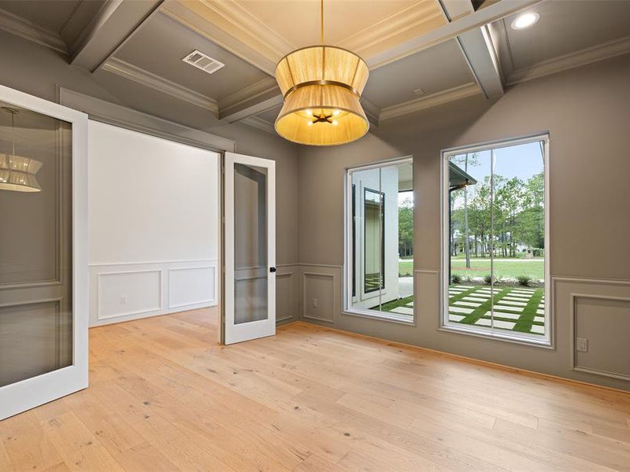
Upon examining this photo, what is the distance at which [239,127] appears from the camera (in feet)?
14.1

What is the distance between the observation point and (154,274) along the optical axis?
5578 mm

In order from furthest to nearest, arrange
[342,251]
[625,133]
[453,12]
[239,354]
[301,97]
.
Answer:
[342,251] > [239,354] > [625,133] > [453,12] > [301,97]

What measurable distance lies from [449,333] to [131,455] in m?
3.11

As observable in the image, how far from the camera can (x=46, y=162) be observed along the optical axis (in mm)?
2623

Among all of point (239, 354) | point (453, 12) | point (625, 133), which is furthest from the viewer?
point (239, 354)

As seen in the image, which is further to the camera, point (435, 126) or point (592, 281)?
point (435, 126)

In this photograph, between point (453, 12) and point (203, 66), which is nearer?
point (453, 12)

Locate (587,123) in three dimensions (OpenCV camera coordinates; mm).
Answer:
(2476, -1028, 2833)

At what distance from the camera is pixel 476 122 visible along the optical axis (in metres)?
3.43

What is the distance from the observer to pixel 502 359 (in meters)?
3.22

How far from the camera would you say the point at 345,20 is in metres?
2.47

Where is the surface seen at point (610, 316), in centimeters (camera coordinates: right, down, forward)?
(259, 71, 272)

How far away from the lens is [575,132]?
288 centimetres

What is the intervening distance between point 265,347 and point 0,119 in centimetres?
314

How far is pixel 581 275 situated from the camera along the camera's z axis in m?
2.85

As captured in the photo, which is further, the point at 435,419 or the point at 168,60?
the point at 168,60

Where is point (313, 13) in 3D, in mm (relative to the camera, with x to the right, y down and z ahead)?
(-7, -1681, 2399)

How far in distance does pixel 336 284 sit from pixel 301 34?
3.13 m

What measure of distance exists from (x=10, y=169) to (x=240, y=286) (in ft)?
8.11

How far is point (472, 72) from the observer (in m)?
2.82

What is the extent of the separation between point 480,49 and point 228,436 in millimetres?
3396

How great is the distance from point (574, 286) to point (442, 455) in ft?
6.89
